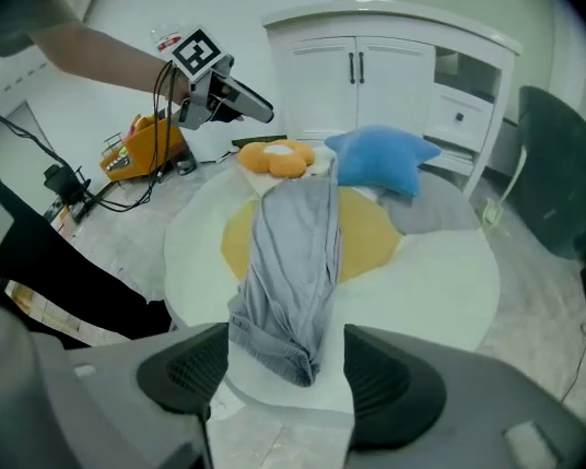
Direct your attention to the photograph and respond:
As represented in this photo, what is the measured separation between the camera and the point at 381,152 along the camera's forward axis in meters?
0.379

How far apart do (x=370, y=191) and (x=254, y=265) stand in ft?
1.269

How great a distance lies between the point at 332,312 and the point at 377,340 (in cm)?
18.5

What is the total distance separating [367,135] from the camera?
409 millimetres

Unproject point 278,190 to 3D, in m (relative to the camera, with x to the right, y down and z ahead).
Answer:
(-0.037, -0.114, 0.424)

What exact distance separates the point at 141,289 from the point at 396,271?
0.992 metres

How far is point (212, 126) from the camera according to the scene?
116.4 cm

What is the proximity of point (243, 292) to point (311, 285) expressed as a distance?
12.9cm

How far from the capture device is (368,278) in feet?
0.830

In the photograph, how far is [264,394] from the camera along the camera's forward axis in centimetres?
17.5

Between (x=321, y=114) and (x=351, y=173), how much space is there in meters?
0.454

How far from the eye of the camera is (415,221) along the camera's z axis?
1.162 feet

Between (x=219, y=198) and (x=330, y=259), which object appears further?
(x=219, y=198)

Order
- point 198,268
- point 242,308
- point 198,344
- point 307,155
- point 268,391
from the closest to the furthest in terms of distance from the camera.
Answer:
1. point 198,344
2. point 268,391
3. point 242,308
4. point 198,268
5. point 307,155

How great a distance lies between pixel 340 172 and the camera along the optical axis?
0.438 metres

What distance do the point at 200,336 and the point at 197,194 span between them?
0.560 metres

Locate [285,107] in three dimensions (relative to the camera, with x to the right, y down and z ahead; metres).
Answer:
(-0.026, -0.600, 0.688)

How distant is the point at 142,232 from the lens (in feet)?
2.860

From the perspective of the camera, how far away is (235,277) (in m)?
0.315

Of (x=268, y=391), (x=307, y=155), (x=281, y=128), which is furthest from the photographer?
(x=281, y=128)

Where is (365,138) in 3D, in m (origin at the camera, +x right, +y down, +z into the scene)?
(0.199, -0.263, 0.408)

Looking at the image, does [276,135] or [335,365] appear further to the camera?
[276,135]

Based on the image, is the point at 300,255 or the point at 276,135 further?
the point at 276,135
